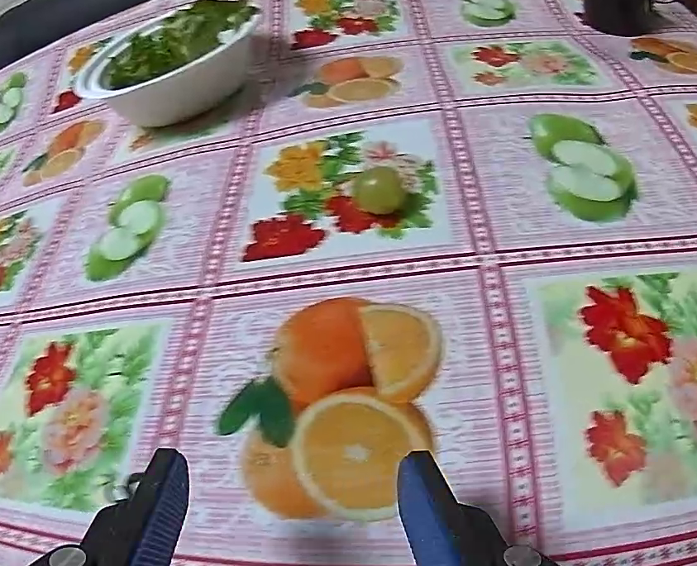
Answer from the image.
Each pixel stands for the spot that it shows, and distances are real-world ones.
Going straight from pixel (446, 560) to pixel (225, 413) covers 5 inches.
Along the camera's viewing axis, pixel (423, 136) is 11 inches out.
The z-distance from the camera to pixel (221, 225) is 10 inches.
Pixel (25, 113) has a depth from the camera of 17 inches.
